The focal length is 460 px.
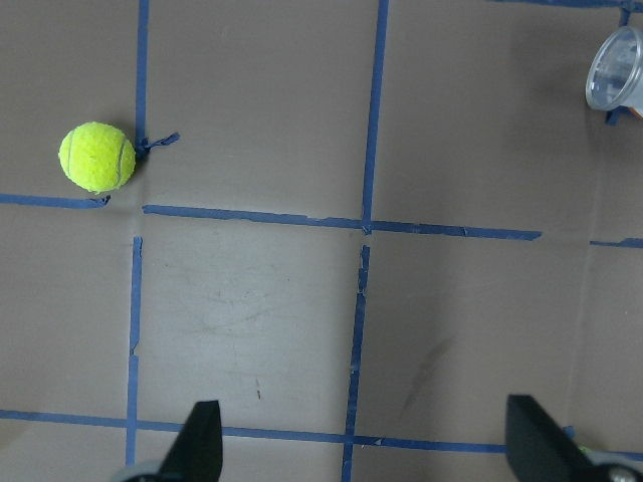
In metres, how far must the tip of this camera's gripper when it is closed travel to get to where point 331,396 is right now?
0.371

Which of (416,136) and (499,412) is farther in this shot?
(499,412)

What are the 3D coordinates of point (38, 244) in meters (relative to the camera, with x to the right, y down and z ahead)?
(-0.307, 0.005, 0.496)

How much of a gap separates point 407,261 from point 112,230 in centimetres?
31.6

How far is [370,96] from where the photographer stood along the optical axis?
478 mm

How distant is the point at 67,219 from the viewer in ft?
1.617

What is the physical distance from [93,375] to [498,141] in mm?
504

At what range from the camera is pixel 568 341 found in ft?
1.662

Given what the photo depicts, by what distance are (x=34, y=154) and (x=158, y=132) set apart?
13.3cm

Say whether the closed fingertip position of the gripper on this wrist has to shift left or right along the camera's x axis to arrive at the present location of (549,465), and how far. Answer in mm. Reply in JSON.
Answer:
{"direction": "right", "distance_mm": 45}

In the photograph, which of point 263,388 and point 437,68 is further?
point 263,388

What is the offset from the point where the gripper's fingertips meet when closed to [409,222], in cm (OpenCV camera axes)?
(7.7, -7.7, 33.2)

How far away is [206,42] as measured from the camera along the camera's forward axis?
47.2cm

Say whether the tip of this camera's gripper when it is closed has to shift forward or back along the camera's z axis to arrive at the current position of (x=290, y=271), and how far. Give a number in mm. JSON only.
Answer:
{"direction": "forward", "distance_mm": 338}

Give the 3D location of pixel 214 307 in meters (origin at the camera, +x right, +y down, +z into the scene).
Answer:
(-0.121, 0.073, 0.503)

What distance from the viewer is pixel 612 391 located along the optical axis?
513mm

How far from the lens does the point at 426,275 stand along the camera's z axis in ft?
1.637

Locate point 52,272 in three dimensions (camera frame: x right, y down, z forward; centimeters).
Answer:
(-29.4, 3.5, 49.9)

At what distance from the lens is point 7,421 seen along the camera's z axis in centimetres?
51.8

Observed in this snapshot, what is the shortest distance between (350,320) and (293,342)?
0.217 ft

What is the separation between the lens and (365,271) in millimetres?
499

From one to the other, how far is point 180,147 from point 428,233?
27.6 centimetres

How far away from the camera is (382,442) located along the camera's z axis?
0.520 metres

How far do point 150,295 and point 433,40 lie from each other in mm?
399

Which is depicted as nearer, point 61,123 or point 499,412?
point 61,123
